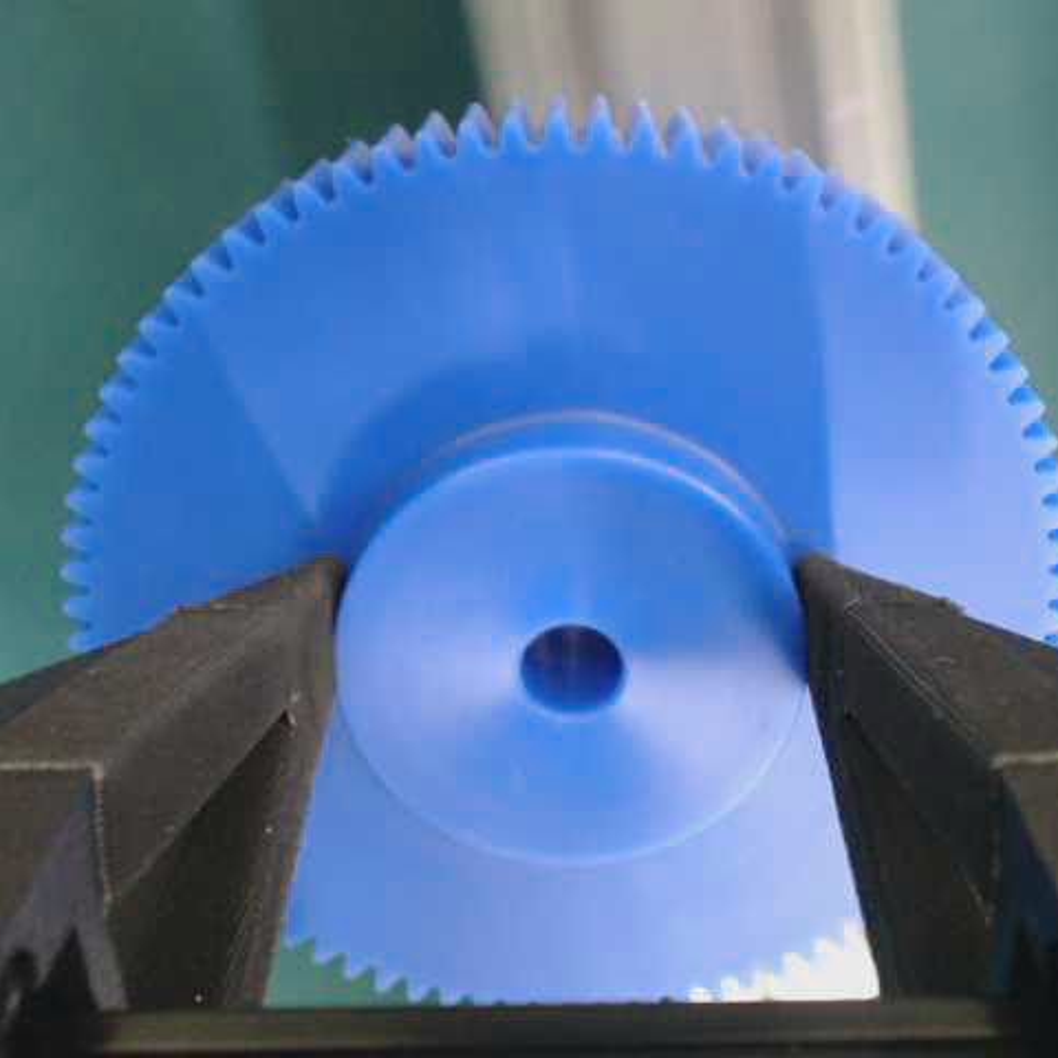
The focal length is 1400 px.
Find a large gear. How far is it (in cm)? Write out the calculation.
Location: (560, 375)
Edges: (307, 174), (854, 918)
Size in the image = sqrt((854 - 307)**2 + (918 - 174)**2) = 923 px
Actual size ~ 11.0 cm
Distance from the camera = focal length * actual size / size in the image = 1400 * 11.0 / 923 = 16.7 cm
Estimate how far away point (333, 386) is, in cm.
15.8
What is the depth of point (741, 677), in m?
0.157
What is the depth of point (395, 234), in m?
0.152
